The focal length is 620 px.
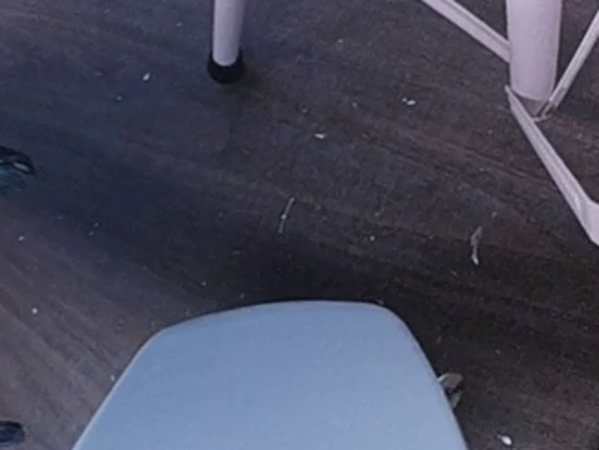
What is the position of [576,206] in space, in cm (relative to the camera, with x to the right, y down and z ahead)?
(7.1, -0.4, 15.1)

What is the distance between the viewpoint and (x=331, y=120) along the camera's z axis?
1.030ft

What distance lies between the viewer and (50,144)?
372mm

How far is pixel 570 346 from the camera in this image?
0.819 ft

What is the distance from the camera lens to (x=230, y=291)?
30.7 centimetres

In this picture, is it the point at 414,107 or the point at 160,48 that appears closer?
the point at 414,107

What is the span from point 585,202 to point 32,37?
396mm

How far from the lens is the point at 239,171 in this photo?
0.32 meters

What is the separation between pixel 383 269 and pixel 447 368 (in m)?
0.05

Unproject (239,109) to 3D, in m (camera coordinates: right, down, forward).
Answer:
(-0.032, -0.063, 0.333)

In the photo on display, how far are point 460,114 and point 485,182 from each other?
0.122 ft

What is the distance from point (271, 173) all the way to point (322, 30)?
86 millimetres

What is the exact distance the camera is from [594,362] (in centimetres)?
24.4

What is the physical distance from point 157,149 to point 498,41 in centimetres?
19.5

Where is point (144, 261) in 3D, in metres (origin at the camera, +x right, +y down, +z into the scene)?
(-0.083, 0.020, 0.327)

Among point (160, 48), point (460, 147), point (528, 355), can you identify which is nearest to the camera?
point (528, 355)

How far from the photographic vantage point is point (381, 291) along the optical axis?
28.3 cm

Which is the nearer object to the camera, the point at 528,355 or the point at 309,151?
the point at 528,355

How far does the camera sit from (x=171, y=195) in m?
0.33

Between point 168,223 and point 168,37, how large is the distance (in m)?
0.12

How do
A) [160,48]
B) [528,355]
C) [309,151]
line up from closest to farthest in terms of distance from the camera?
[528,355], [309,151], [160,48]

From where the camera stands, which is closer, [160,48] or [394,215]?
[394,215]

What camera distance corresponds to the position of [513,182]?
0.906 feet
